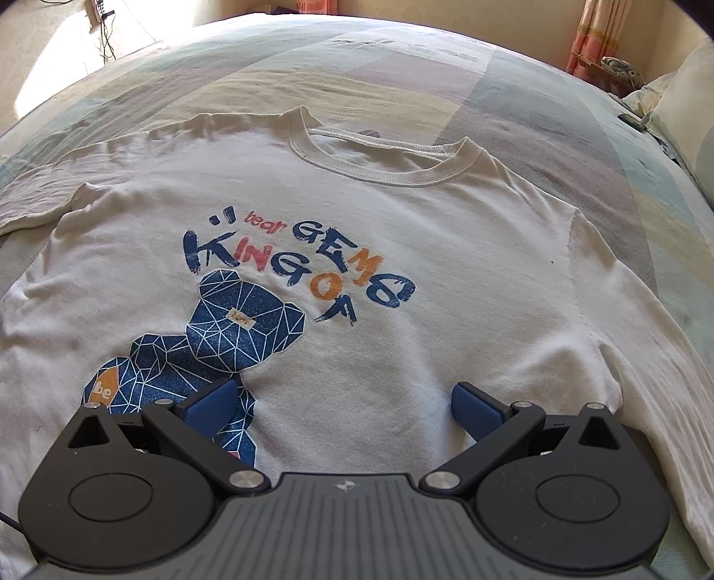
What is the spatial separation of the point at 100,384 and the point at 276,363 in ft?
0.326

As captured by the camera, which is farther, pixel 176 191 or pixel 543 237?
pixel 176 191

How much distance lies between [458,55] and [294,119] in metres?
0.577

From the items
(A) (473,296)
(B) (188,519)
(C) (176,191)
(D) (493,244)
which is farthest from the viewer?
(C) (176,191)

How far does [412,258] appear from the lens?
0.188 m

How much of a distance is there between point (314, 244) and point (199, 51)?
2.416 feet

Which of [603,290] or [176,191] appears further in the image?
[176,191]

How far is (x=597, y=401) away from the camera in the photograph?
11.9 cm

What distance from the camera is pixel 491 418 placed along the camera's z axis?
97mm

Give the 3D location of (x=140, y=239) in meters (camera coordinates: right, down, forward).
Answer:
(-0.144, -0.047, 0.199)

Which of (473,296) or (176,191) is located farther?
(176,191)

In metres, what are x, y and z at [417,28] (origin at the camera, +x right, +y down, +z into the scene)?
(0.247, -0.946, 0.818)

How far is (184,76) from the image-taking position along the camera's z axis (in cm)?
42.2

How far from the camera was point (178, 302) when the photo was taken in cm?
17.1

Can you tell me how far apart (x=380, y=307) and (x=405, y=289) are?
1.8cm

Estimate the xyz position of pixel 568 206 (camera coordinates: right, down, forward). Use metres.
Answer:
(0.183, -0.082, 0.219)

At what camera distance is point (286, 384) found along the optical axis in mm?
145

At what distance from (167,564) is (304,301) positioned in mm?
145

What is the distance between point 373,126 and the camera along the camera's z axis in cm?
29.0

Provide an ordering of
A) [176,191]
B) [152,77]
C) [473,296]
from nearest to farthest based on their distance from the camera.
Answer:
1. [473,296]
2. [176,191]
3. [152,77]

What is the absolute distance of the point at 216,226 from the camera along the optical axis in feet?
0.673

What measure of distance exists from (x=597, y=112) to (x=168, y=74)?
2.939 feet

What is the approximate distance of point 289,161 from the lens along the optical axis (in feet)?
0.815
